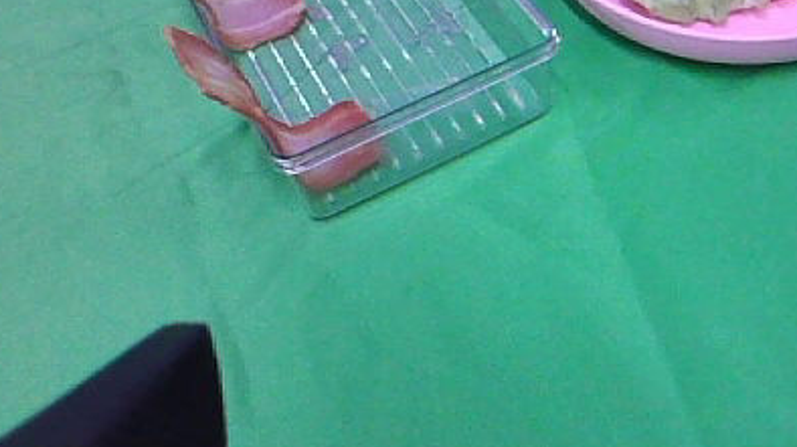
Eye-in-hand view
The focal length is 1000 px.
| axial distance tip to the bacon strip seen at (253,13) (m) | 0.405 |
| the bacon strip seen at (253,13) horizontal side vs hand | left |
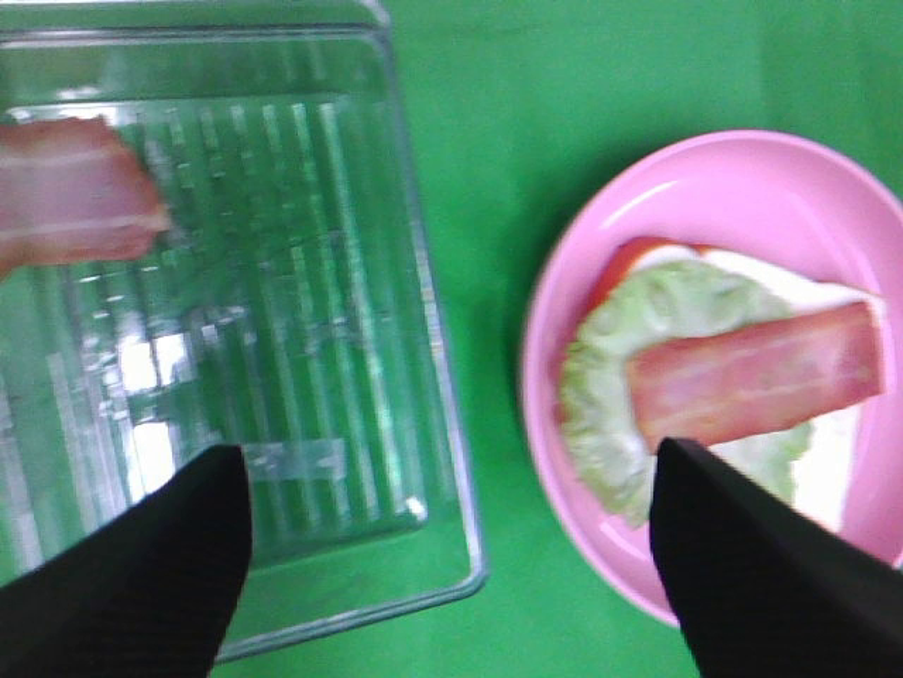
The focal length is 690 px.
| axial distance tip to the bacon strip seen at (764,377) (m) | 0.148 |
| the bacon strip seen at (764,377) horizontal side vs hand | right |
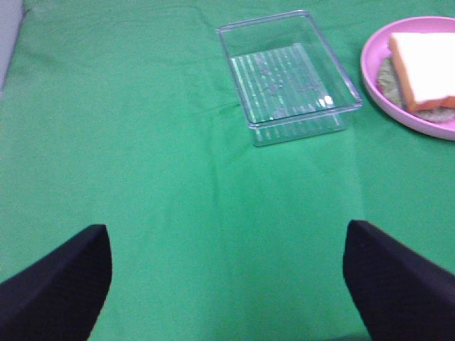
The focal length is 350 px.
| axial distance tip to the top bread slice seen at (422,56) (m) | 0.346 |
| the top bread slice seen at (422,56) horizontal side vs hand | right |
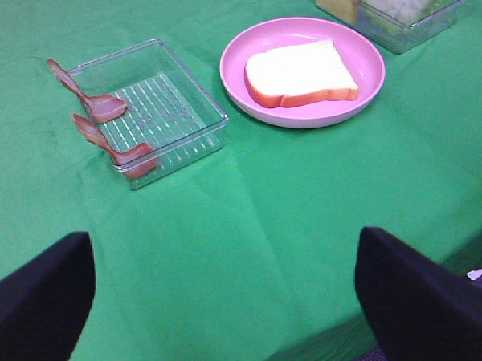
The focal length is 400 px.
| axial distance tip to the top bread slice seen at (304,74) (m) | 0.405 |
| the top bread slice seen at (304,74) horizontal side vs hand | right |
